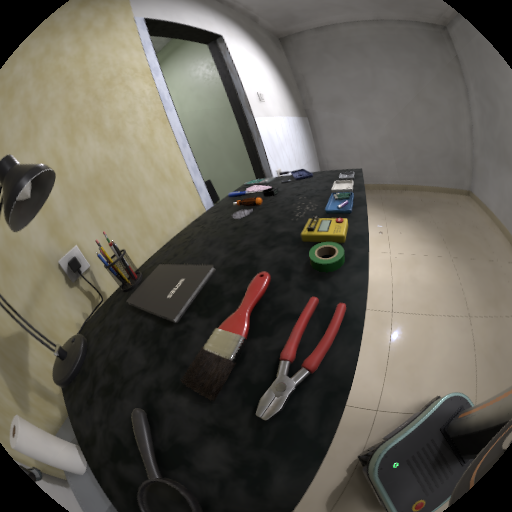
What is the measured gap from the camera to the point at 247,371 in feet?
0.67

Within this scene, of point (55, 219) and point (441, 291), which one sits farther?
point (441, 291)

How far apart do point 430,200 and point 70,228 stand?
10.549 ft

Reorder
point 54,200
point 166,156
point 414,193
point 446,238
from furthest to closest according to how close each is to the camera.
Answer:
point 414,193 > point 446,238 > point 166,156 > point 54,200

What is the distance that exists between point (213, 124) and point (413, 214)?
233.1 centimetres

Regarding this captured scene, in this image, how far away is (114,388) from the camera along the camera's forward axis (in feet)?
0.68

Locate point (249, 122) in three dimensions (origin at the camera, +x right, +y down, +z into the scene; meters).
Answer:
(-0.048, -0.983, 1.169)

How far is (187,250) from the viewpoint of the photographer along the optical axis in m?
0.54

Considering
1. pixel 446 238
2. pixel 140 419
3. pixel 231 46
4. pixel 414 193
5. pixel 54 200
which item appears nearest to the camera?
pixel 140 419

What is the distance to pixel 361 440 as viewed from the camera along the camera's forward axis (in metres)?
0.46

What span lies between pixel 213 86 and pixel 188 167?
4.165 ft

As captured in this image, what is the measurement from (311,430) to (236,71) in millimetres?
1698

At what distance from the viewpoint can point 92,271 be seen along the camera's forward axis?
0.46 metres

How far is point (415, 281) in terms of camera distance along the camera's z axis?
1008 mm

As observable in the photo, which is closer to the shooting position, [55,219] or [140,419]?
[140,419]

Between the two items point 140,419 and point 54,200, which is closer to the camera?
point 140,419

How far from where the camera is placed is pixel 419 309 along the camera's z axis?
846mm

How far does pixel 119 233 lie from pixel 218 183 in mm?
1622

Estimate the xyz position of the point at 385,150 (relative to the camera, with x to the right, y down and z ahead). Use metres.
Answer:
(1.786, -1.455, 1.925)

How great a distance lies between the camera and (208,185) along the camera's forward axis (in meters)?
1.40

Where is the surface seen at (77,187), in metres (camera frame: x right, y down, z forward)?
(-0.557, -0.214, 0.382)

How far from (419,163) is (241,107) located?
8.104ft

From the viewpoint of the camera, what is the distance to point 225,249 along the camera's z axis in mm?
471
